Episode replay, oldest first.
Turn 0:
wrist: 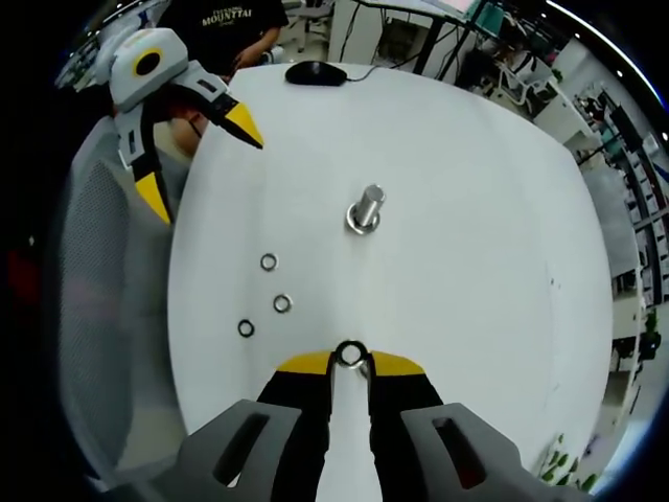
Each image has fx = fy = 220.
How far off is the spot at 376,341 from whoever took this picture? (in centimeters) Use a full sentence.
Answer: The distance between the camera and the spot at 376,341 comes out to 21.3cm.
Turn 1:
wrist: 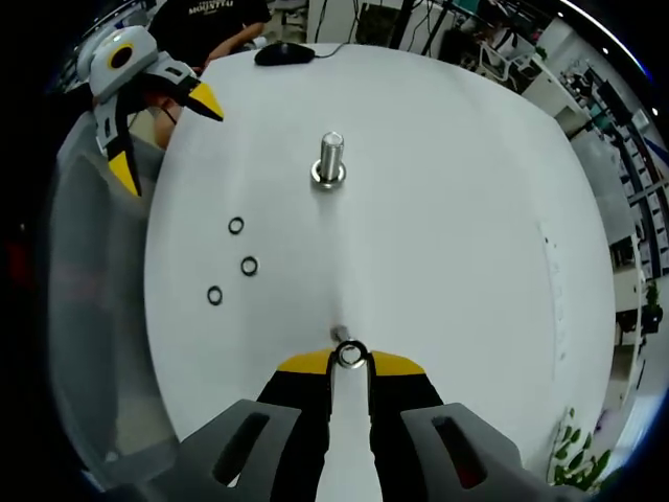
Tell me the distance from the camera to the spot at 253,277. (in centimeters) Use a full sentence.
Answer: Along the camera's viewing axis, the spot at 253,277 is 19.7cm out.
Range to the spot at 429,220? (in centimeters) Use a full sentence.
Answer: In this image, the depth of the spot at 429,220 is roughly 23.3cm.
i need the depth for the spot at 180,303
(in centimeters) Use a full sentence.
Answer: Along the camera's viewing axis, the spot at 180,303 is 18.1cm out.
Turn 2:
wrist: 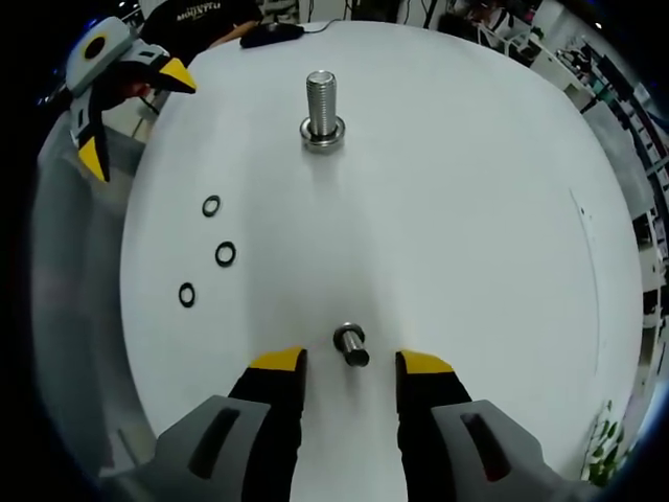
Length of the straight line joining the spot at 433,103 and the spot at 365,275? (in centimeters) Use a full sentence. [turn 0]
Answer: Going straight from the spot at 433,103 to the spot at 365,275 covers 36.9cm.
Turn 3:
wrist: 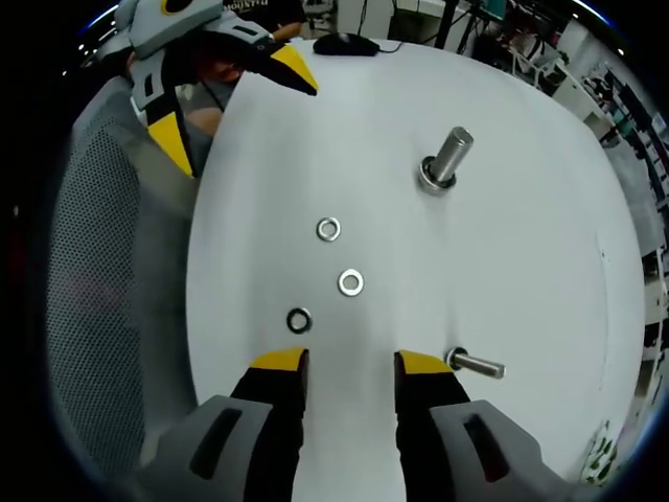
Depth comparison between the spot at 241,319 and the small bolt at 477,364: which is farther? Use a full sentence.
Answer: Ranking the spot at 241,319 and the small bolt at 477,364 by depth, the farther comes out as the spot at 241,319.
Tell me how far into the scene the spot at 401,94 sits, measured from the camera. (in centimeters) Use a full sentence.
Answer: The camera is separated from the spot at 401,94 by 22.4cm.
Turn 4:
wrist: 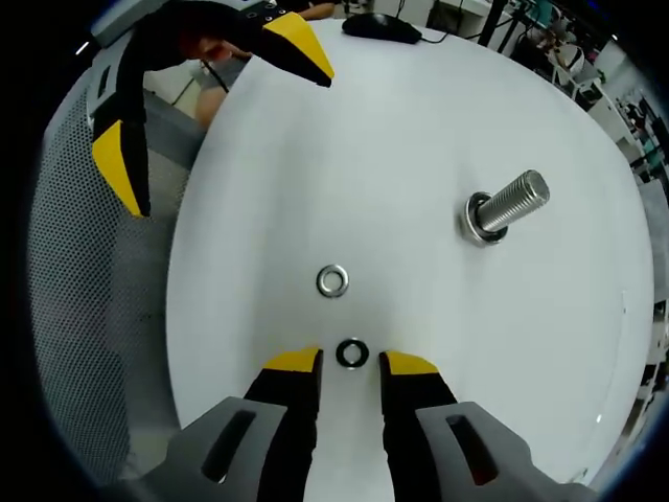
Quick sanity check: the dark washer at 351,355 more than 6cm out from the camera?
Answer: yes
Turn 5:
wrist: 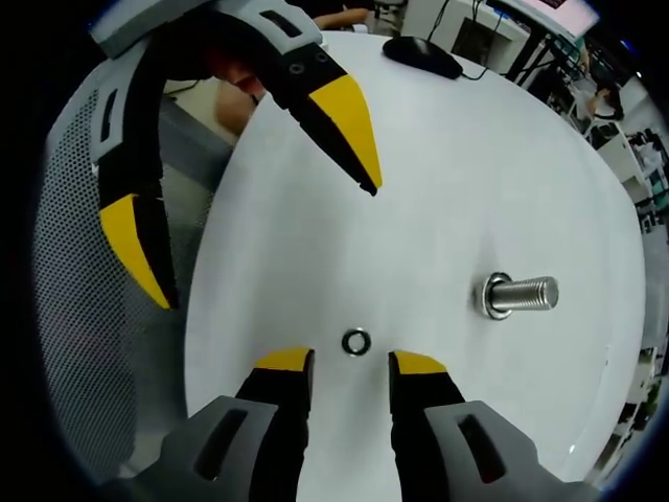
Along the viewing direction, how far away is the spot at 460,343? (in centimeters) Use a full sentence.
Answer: Along the camera's viewing axis, the spot at 460,343 is 13.8cm out.
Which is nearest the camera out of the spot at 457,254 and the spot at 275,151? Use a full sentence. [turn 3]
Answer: Of the spot at 457,254 and the spot at 275,151, the camera is closer to the spot at 457,254.
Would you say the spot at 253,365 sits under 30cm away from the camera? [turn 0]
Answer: yes
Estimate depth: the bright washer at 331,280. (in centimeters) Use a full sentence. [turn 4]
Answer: The range from the camera to the bright washer at 331,280 is 13.0cm.
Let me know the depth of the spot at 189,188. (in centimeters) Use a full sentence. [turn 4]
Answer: The spot at 189,188 appears at a camera distance of 14.7cm.
